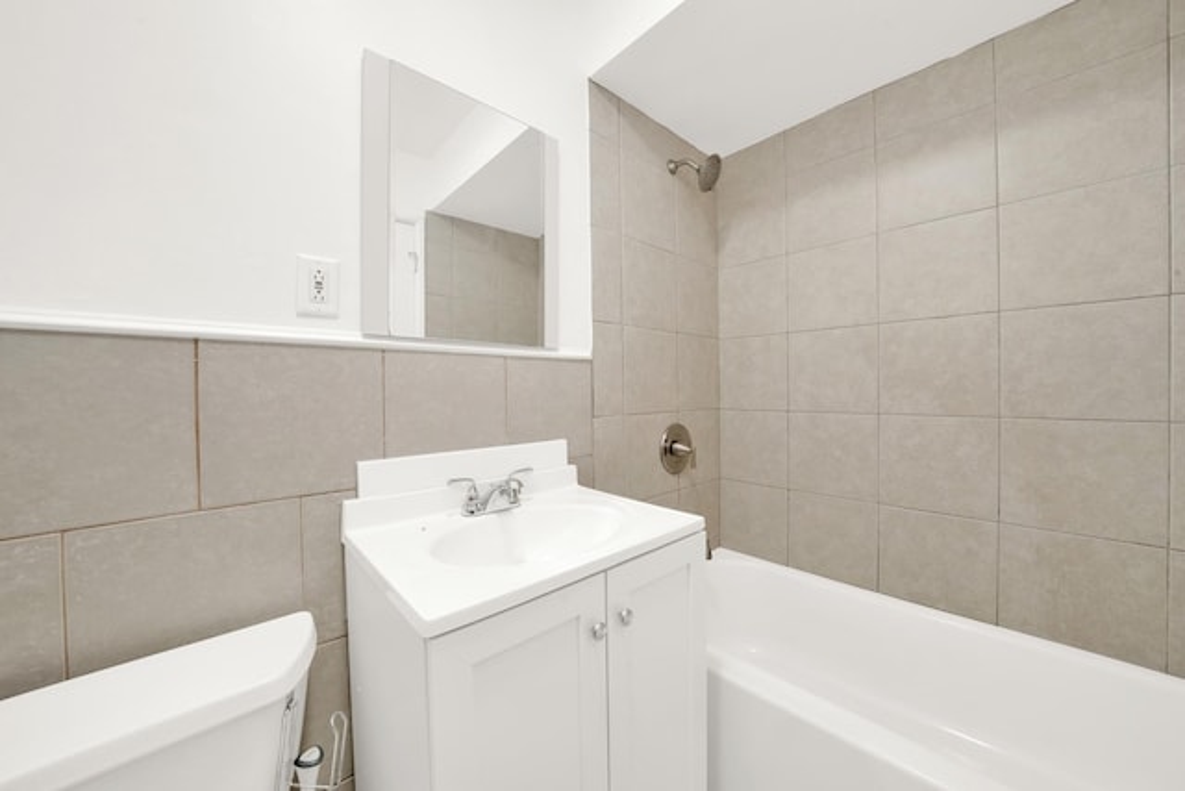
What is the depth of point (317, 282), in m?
0.85
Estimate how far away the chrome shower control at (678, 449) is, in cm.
162.1
